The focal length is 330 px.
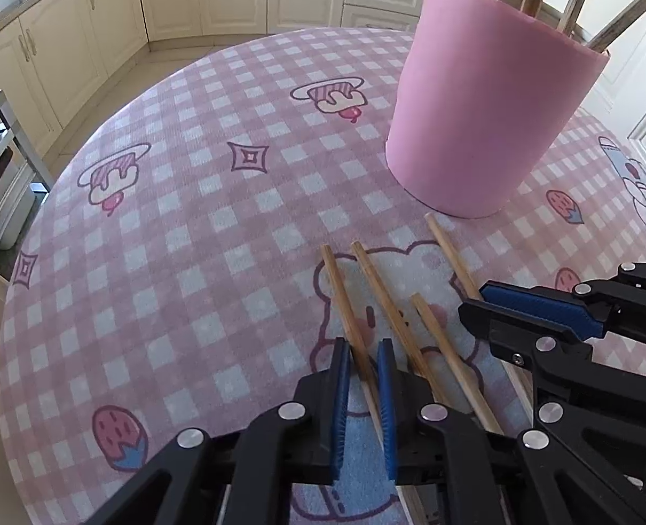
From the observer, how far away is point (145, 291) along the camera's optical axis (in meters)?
0.132

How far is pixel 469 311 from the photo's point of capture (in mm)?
124

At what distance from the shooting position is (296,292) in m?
0.136

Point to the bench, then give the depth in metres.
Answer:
(158, 237), 0.146 metres

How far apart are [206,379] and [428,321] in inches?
3.62

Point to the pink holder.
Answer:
(489, 125)

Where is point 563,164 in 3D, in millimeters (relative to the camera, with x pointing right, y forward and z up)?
(177, 191, 75)

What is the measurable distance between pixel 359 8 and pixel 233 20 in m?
0.689

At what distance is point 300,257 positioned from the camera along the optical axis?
0.144m

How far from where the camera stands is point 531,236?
0.156m

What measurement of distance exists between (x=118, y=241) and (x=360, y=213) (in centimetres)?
12.3

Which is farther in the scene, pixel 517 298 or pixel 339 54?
pixel 339 54

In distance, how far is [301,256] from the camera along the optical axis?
5.67 inches

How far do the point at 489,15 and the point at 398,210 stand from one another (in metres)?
0.102

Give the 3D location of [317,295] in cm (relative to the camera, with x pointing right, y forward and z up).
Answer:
(-0.2, 13.6, -1.4)

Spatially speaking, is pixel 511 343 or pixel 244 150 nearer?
pixel 511 343

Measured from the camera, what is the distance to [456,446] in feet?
0.203

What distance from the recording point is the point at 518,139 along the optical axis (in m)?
0.110

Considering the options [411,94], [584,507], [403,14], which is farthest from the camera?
[403,14]
